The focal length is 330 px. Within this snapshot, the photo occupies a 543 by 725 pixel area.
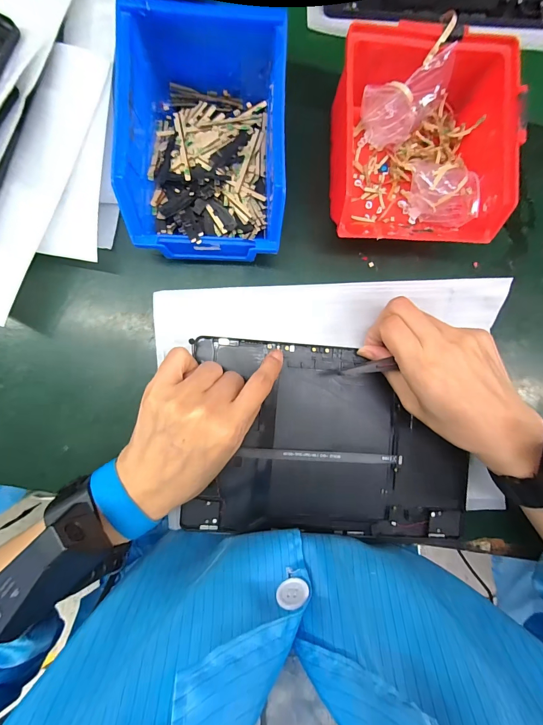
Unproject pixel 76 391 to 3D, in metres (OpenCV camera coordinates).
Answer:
(-0.155, 0.023, 0.261)

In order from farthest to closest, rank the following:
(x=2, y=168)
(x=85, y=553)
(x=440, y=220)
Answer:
(x=440, y=220)
(x=2, y=168)
(x=85, y=553)

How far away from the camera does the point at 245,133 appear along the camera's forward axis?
25.7 centimetres

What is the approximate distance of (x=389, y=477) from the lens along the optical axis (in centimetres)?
27.6

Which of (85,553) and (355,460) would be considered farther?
(355,460)

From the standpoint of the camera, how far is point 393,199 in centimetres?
28.0

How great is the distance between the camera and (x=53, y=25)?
22.4 cm

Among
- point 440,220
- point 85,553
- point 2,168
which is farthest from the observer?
point 440,220

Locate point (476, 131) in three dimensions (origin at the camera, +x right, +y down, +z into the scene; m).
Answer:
(0.161, -0.181, 0.256)

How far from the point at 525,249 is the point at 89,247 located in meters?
0.368

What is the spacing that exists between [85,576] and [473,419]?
252 millimetres

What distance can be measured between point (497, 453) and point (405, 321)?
0.355ft

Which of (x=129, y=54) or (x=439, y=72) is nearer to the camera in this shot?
(x=129, y=54)

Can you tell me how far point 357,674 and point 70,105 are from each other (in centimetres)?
39.6

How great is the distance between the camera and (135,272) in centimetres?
26.9

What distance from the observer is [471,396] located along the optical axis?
0.705 ft

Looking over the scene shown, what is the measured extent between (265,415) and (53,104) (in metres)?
0.278

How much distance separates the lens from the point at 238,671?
140mm

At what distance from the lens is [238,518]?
0.873 feet

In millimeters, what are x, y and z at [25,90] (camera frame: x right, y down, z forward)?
(-170, -188, 228)

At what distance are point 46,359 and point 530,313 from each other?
41.9cm

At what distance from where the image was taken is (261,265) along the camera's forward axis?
0.275 m

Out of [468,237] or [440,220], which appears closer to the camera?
[468,237]
